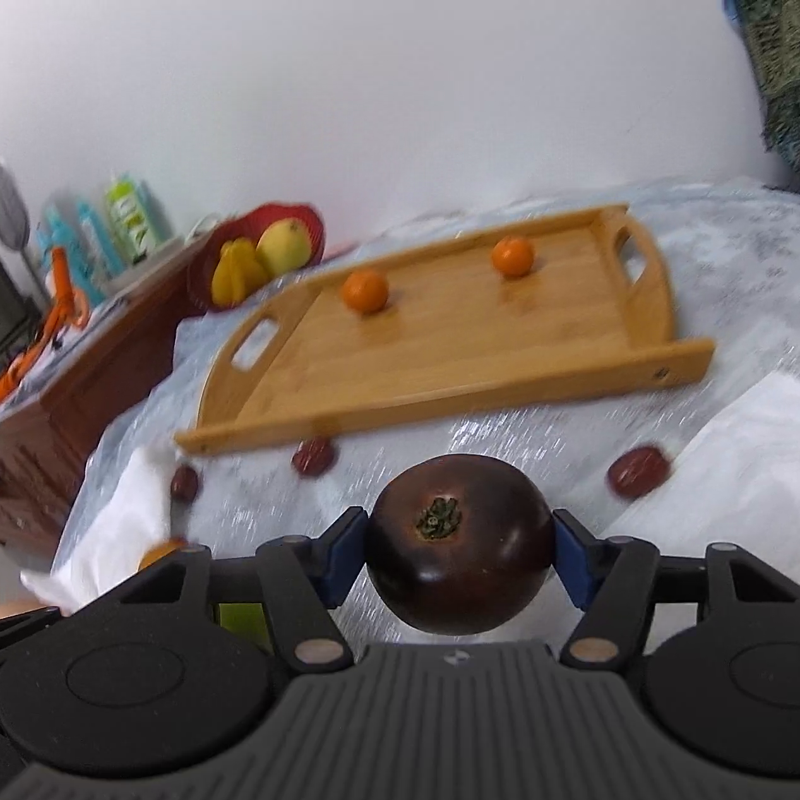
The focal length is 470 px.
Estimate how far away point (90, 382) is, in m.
0.46
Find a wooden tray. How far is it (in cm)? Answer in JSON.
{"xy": [462, 340], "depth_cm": 33.1}
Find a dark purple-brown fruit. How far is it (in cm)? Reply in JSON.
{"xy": [458, 534], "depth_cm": 12.0}
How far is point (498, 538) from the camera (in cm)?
11.9
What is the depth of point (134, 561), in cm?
24.2
